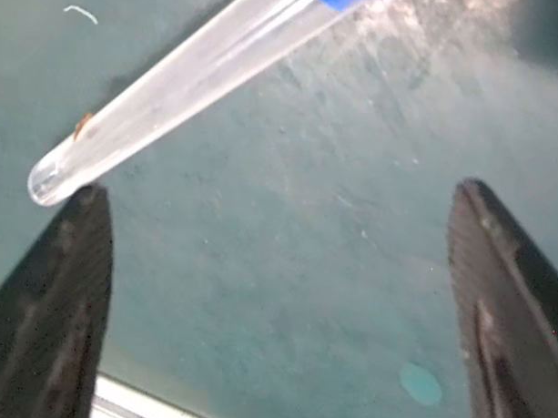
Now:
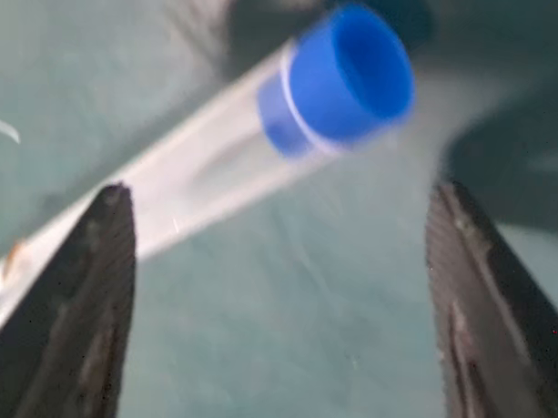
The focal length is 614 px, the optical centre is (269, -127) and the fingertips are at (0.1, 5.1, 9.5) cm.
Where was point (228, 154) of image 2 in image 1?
[274, 18]
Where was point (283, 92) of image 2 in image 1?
out of view
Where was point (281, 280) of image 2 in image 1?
[305, 152]
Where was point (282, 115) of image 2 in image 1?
out of view
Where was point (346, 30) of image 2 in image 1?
out of view
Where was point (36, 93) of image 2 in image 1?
out of view
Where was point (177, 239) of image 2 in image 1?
[218, 110]
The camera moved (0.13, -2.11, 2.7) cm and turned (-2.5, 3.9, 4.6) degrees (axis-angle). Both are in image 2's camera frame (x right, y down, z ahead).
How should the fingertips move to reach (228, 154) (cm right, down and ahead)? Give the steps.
Same point in image 1: (274, 18)
Lens distortion: small
With the camera's turn undone = (274, 18) rotated by (2.5, -3.9, -4.6) degrees = (243, -9)
Disparity in y = -9 − 154 = -163 px
Pixels from centre = -9 − (-127) = 118 px
Depth = (focal length × move down − pixels from centre × move ahead) ÷ disparity = (614 × (-2.11) − 118 × 2.7) ÷ (-163) = (-1295.54 − 318.6) ÷ (-163) = -1614.14 ÷ (-163) = 9.9 cm
Right of the camera ≈ -0.7 cm
Down from the camera ≈ 4.2 cm
From the fingertips = (right, down, depth) − fingertips = (-0.7, 4.2, 9.9) − (0.1, 5.1, 9.5) = (-0.8, -0.9, 0.4) cm
Between the fingers? maybe
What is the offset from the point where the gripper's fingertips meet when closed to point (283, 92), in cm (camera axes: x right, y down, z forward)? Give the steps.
Same point in image 1: out of view, so can't triangulate
Estimated depth ≈ 9.2 cm
Right of the camera ≈ 0.2 cm
Down from the camera ≈ 3.1 cm
From the fingertips = (right, down, depth) − fingertips = (0.2, 3.1, 9.2) − (0.1, 5.1, 9.5) = (0.1, -2.0, -0.3) cm
Between the fingers? no
